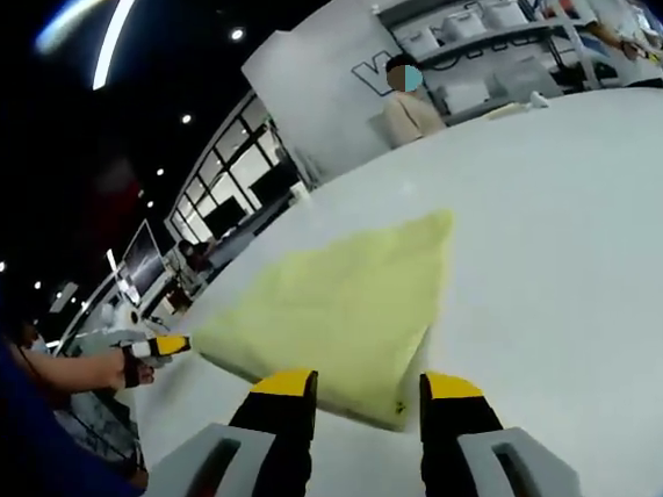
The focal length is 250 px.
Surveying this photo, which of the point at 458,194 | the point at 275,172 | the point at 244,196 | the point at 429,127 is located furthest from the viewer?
the point at 244,196

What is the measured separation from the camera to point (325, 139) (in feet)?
8.72

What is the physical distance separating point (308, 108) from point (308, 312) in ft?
9.36

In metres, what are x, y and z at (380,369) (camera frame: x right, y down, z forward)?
(0.029, 0.076, 0.138)

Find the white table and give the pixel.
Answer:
(585, 225)

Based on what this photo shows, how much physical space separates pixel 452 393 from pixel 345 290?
17.1 centimetres

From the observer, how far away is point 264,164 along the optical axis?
13.315 ft

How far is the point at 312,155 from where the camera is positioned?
2780mm

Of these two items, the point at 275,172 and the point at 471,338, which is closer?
the point at 471,338

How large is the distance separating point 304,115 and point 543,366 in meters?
3.01

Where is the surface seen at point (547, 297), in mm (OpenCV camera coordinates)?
(128, 28, 102)

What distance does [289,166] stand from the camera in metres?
2.75

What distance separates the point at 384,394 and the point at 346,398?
0.086 ft

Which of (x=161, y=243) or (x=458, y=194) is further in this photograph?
(x=161, y=243)

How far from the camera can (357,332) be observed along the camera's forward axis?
18.0 cm

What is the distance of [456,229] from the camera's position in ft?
0.73

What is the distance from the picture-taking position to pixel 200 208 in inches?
214.23

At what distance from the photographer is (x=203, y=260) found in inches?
118.74

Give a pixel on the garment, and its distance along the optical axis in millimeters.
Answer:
(343, 303), 225 millimeters
